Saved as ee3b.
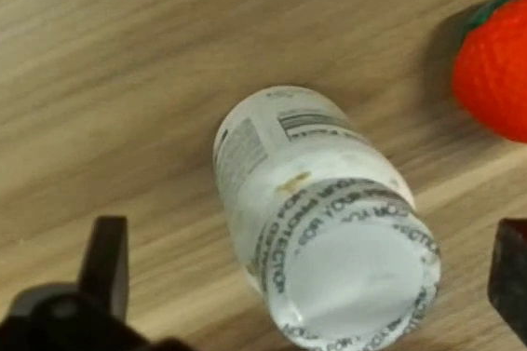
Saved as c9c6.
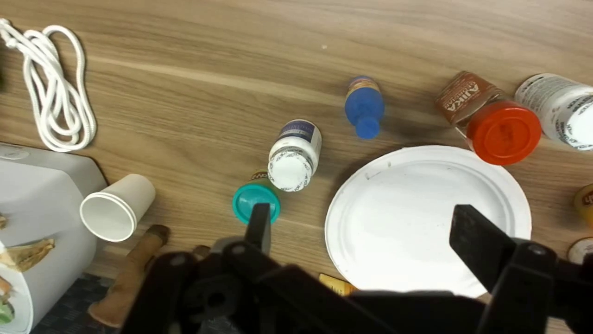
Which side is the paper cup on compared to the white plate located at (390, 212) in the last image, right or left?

left

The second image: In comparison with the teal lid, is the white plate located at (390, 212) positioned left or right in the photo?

right

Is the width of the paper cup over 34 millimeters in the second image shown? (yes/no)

yes

